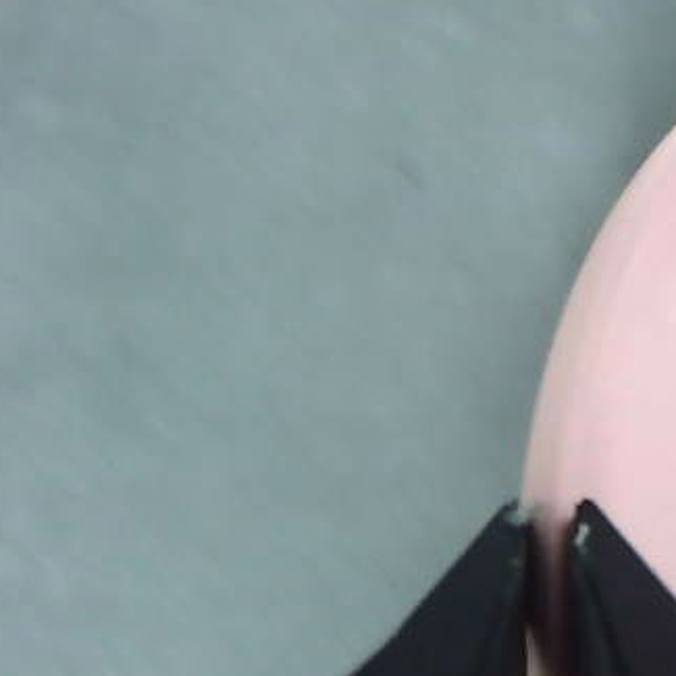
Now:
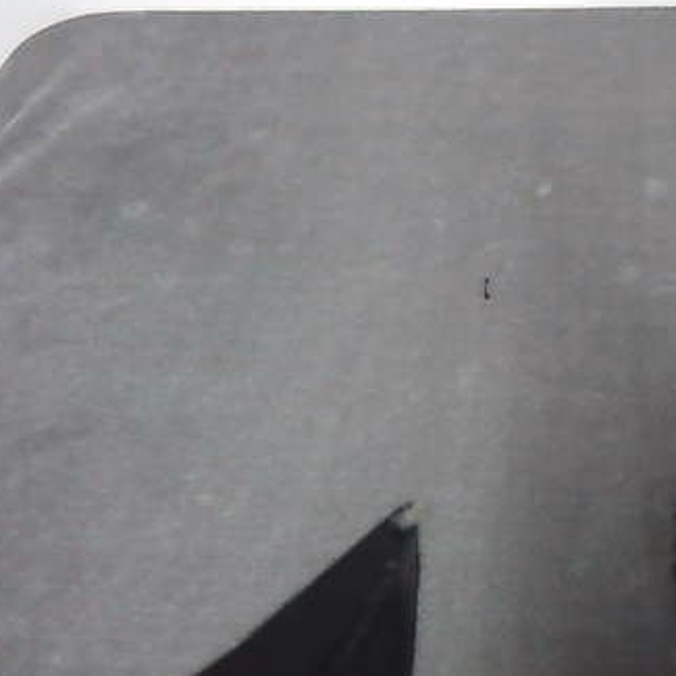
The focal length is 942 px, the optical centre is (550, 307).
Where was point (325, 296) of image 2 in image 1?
[241, 189]
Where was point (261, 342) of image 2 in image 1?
[185, 250]
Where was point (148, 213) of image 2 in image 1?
[45, 103]
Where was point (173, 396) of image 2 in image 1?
[110, 320]
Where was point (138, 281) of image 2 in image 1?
[51, 190]
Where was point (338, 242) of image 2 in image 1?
[245, 120]
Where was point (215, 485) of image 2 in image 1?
[166, 412]
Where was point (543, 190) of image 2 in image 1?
[457, 27]
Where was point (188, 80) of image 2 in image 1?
out of view
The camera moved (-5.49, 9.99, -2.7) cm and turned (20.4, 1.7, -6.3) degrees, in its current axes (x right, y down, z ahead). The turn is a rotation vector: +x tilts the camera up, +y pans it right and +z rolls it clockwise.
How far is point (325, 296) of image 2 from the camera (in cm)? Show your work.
In image 1: (241, 189)
Lens distortion: small
Corrected for the turn = (241, 189) rotated by (-20.4, -1.7, 6.3) degrees = (202, 493)
Disparity in y = 493 - 296 = 197 px
Pixels from centre = 493 - 307 = 186 px
Depth = (focal length × move down - pixels from centre × move ahead) / disparity = (942 × 9.99 - 186 × (-2.7)) / 197 = (9410.58 - (-502.2)) / 197 = 9912.78 / 197 = 50.3 cm
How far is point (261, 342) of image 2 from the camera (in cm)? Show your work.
In image 1: (185, 250)
Lens distortion: small
Corrected for the turn = (185, 250) rotated by (-20.4, -1.7, 6.3) degrees = (128, 550)
Disparity in y = 550 - 342 = 208 px
Pixels from centre = 550 - 307 = 243 px
Depth = (focal length × move down - pixels from centre × move ahead) / disparity = (942 × 9.99 - 243 × (-2.7)) / 208 = (9410.58 - (-656.1)) / 208 = 10066.68 / 208 = 48.4 cm
